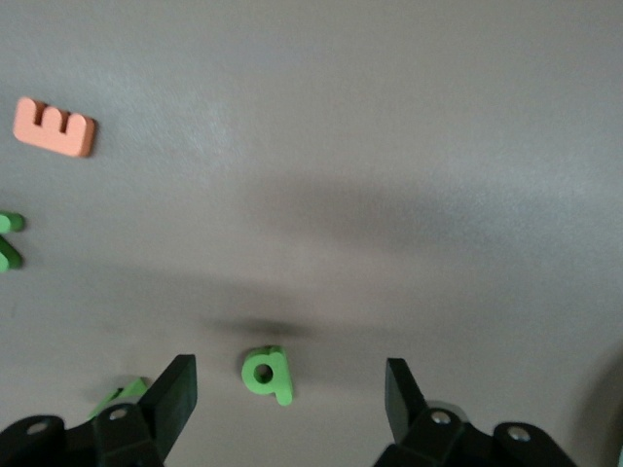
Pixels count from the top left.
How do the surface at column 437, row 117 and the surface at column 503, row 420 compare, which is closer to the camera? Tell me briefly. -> The surface at column 437, row 117 is closer.
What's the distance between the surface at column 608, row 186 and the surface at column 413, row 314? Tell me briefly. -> The distance is about 0.125 m.
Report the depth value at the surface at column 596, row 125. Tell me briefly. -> Somewhere near 0.194 m.
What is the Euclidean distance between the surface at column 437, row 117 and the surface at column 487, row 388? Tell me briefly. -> Somewhere around 0.157 m.
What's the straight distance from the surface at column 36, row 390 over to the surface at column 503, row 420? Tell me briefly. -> I'd say 0.268 m.
